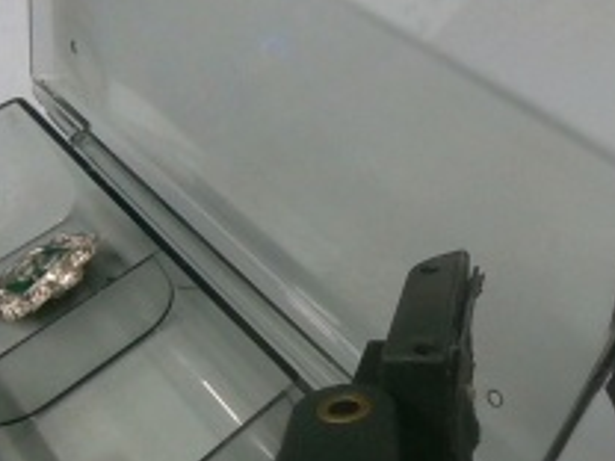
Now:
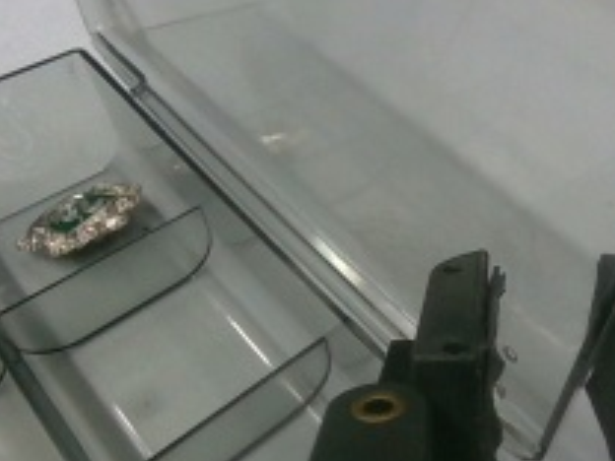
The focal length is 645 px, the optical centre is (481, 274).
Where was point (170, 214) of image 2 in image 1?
[133, 259]
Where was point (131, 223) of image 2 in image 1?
[88, 276]
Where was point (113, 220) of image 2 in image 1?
[67, 276]
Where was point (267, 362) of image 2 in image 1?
[235, 417]
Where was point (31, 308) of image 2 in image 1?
out of view
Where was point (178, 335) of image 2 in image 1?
[144, 393]
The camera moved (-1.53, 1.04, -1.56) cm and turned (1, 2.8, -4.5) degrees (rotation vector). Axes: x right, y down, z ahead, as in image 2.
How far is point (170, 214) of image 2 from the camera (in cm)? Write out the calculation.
In image 1: (133, 259)
Lens distortion: small
Corrected for the turn = (133, 259) rotated by (-1, -2.8, 4.5) degrees = (93, 241)
Parallax in x = 93 - 170 = -77 px
Pixels from centre = 93 - 481 = -388 px
Depth = (focal length * move right - pixels from centre * move ahead) / parallax = (645 * (-1.53) - (-388) * (-1.56)) / (-77) = (-986.85 - 605.28) / (-77) = -1592.13 / (-77) = 20.7 cm
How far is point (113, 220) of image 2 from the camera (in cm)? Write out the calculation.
In image 1: (67, 276)
Lens distortion: small
Corrected for the turn = (67, 276) rotated by (-1, -2.8, 4.5) degrees = (22, 253)
Parallax in x = 22 - 113 = -91 px
Pixels from centre = 22 - 481 = -459 px
Depth = (focal length * move right - pixels from centre * move ahead) / parallax = (645 * (-1.53) - (-459) * (-1.56)) / (-91) = (-986.85 - 716.04) / (-91) = -1702.89 / (-91) = 18.7 cm
